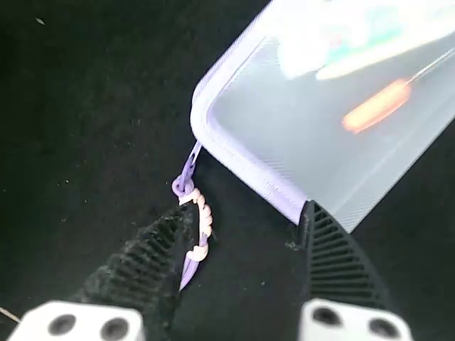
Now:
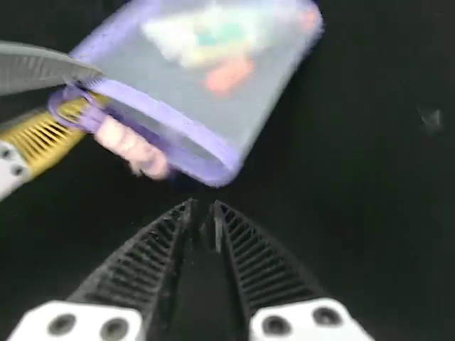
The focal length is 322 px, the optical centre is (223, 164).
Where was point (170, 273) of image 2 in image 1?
on the gripper
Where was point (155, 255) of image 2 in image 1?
on the gripper
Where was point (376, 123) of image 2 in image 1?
out of view
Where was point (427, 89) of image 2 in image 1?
out of view
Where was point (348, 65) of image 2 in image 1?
out of view
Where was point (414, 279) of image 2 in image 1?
out of view
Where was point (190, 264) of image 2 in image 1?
[250, 280]
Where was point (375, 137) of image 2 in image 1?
out of view
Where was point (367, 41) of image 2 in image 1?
out of view
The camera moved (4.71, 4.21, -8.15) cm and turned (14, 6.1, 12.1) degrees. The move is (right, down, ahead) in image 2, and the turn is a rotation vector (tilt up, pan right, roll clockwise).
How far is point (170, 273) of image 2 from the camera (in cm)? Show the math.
Match in image 1: it moves with the camera, so can't triangulate
Estimated depth ≈ 9.7 cm
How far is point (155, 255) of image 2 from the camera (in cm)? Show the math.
Match in image 1: it moves with the camera, so can't triangulate
Estimated depth ≈ 9.7 cm
